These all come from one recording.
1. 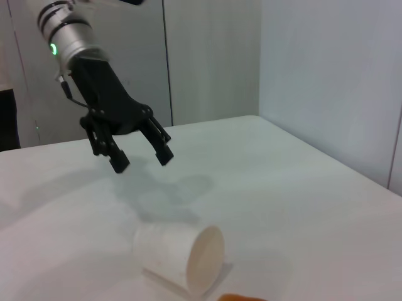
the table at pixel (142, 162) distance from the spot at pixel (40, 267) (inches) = 12.7
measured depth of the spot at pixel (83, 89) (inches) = 18.5
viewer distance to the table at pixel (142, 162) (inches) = 30.9
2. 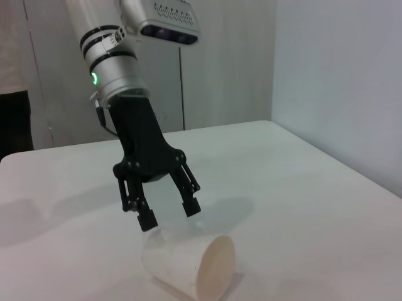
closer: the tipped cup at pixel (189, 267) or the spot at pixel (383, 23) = tipped cup at pixel (189, 267)
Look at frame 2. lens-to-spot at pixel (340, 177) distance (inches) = 28.6
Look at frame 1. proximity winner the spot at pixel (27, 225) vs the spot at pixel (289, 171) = spot at pixel (27, 225)
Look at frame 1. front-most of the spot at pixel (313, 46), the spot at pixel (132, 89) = spot at pixel (313, 46)
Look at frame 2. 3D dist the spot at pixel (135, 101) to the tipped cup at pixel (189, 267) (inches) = 7.6
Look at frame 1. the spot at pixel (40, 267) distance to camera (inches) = 19.7
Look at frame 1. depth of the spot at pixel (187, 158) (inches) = 31.5
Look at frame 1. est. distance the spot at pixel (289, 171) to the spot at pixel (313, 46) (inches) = 10.8
